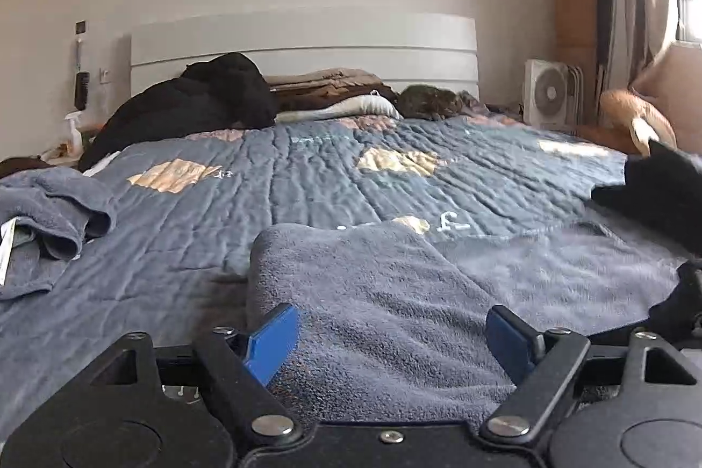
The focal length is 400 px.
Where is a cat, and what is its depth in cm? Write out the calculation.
Location: (427, 102)
Edges: (396, 99), (462, 105)
Size in pixels = sqrt((462 - 396)^2 + (105 - 99)^2) = 66 px
True size ≈ 28.1 cm
Distance = focal length * true size / size in pixels = 400 * 28.1 / 66 = 170.3 cm
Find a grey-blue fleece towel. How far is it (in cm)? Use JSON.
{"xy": [59, 209], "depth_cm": 39.7}
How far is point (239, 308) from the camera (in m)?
0.33
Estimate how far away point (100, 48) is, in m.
1.43
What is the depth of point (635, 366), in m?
0.07
